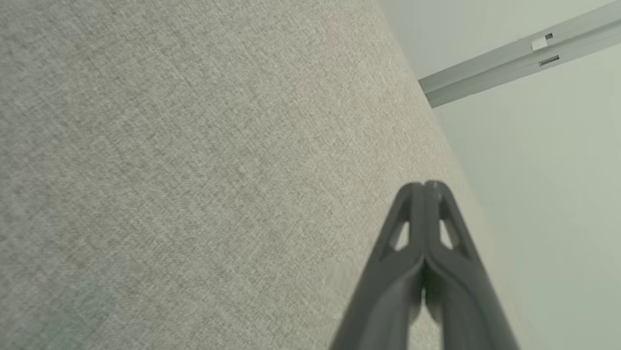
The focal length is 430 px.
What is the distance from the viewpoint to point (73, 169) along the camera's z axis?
0.154 meters

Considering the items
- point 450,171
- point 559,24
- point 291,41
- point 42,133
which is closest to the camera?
point 42,133

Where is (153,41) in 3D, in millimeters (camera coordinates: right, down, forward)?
(-61, -54, 187)

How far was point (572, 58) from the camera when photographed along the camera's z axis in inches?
25.21

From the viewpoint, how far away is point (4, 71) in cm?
14.7

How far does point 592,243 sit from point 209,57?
935 millimetres

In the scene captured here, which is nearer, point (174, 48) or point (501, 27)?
point (174, 48)

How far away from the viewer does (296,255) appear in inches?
8.39

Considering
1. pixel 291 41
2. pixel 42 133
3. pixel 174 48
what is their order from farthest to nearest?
pixel 291 41 → pixel 174 48 → pixel 42 133

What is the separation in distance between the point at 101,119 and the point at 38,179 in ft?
0.094

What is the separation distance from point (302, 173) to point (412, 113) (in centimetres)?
19.0

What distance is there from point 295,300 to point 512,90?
2.203 feet

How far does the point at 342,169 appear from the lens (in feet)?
0.861

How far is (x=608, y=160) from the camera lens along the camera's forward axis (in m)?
0.712

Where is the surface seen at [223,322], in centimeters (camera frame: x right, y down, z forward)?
(-3.2, 5.8, 17.8)

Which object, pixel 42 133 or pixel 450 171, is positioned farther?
pixel 450 171

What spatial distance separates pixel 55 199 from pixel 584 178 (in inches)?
34.23

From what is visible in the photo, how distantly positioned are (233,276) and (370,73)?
20.5cm

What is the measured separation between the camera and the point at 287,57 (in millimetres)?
251

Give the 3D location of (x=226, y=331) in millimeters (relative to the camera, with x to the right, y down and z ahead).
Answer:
(-31, 61, 178)

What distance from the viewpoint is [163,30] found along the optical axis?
7.52 inches

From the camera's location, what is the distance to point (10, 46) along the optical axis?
0.149m
